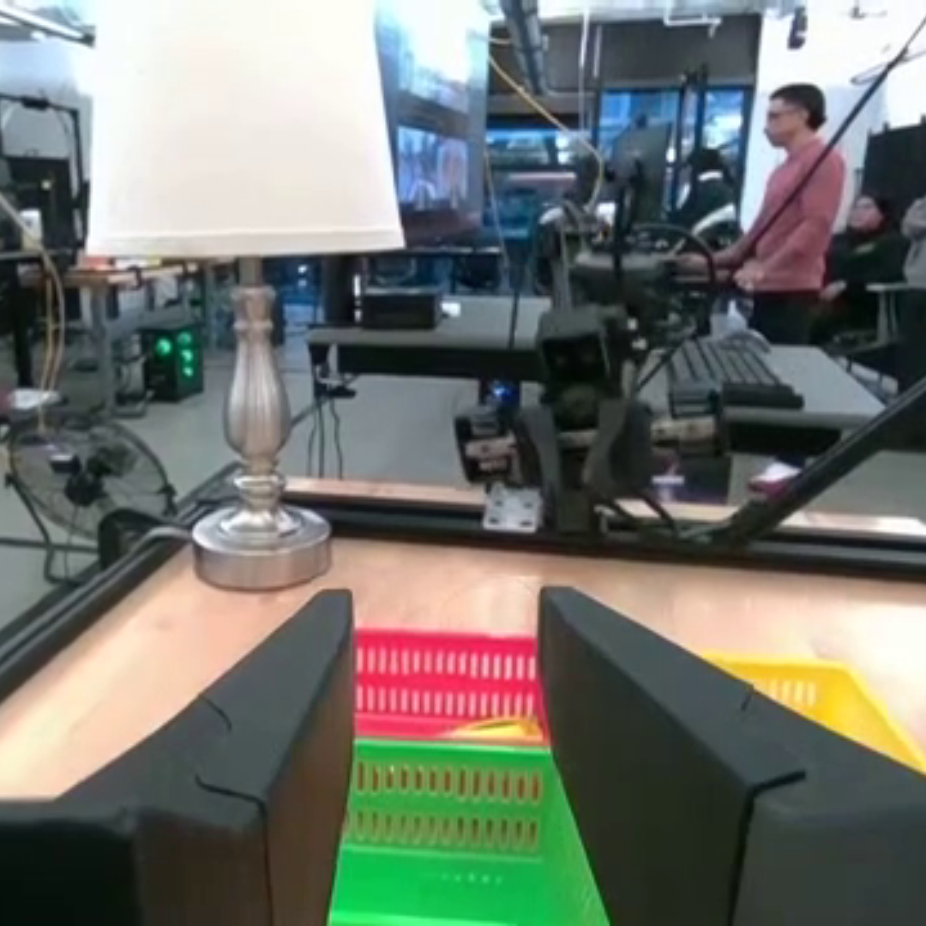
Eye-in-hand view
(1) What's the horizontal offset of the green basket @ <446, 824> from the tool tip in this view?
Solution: 3.1 centimetres to the right
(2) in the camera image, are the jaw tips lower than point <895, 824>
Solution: no
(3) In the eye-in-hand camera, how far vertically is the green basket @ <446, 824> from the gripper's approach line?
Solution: 24.3 centimetres down
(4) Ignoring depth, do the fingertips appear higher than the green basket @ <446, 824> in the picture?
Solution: yes
